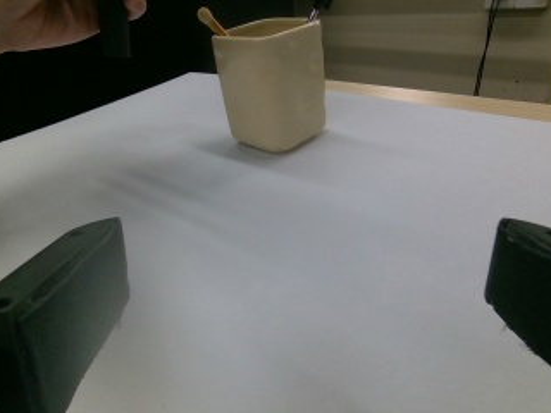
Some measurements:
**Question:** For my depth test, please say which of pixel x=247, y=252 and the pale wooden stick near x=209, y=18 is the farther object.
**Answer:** The pale wooden stick near x=209, y=18

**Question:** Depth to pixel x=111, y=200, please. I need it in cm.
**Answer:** 33.7 centimetres

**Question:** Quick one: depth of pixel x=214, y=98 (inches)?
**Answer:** 21.6 inches

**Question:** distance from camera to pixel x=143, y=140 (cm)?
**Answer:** 44.9 centimetres

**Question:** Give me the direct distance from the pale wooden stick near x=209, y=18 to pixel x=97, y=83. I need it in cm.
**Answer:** 55.6 centimetres

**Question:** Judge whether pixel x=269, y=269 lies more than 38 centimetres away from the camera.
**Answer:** No

